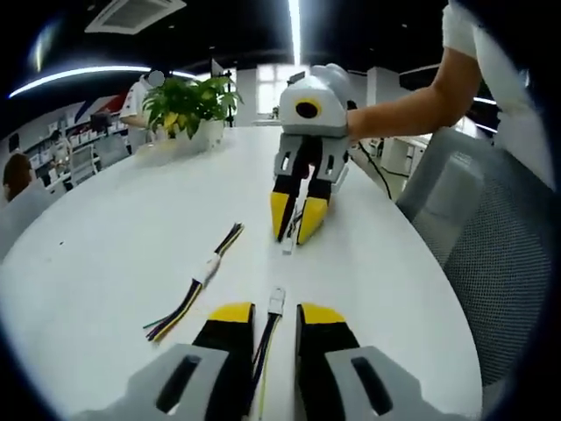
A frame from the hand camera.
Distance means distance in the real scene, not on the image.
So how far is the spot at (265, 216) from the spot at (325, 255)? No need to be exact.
10 cm
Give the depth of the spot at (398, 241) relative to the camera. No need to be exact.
19 cm
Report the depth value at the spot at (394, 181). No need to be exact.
266 cm
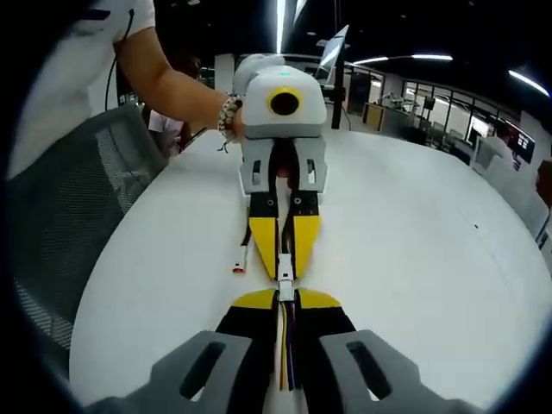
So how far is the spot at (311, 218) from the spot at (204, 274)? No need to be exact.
10 cm
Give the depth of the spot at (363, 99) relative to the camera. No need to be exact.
473 cm
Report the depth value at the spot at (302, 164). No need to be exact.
16 cm
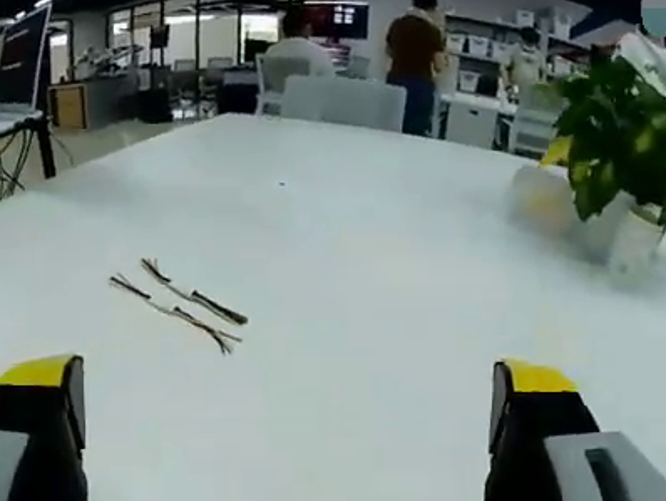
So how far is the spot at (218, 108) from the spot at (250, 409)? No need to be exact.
472 cm
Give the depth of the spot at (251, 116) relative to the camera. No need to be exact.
117 cm
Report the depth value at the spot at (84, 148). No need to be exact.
313 cm
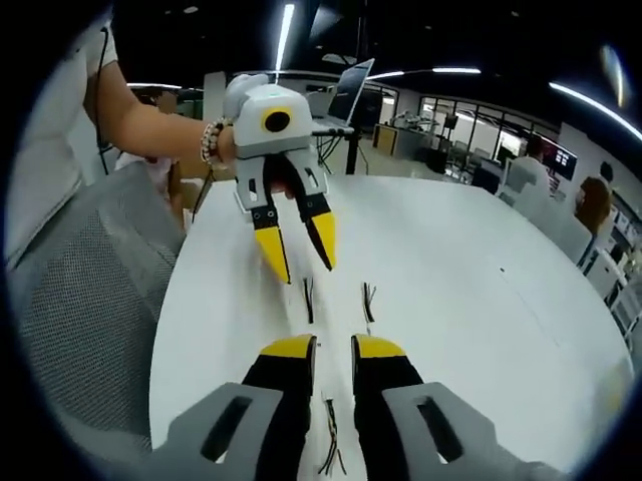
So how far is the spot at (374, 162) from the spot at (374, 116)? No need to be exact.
255 cm
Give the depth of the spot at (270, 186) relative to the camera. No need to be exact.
20 cm
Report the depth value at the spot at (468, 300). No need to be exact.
27 cm
